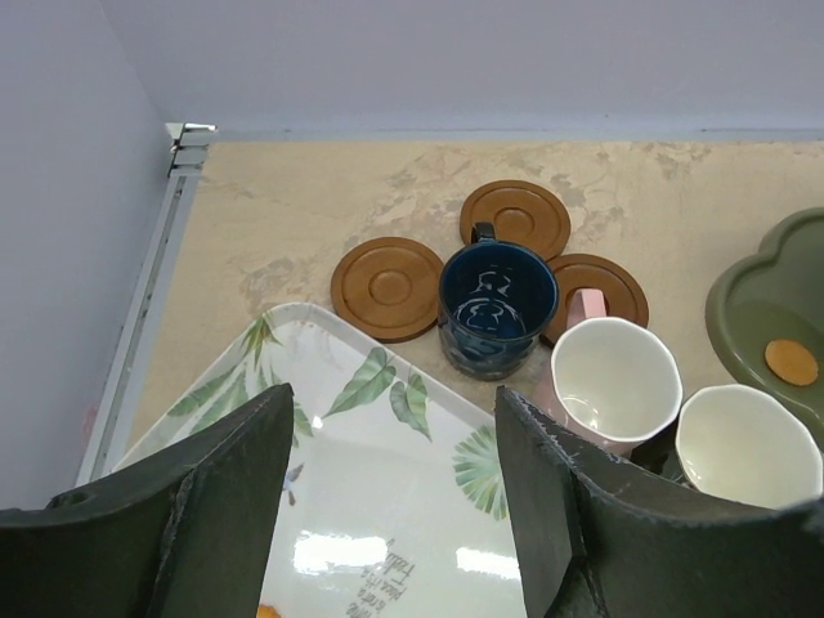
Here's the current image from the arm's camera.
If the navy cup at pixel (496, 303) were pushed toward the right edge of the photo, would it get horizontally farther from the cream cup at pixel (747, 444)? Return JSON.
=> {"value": "no"}
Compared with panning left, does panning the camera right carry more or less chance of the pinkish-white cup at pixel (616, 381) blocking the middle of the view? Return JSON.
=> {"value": "more"}
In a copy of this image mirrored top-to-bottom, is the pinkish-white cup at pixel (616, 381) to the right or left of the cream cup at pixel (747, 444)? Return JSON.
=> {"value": "left"}
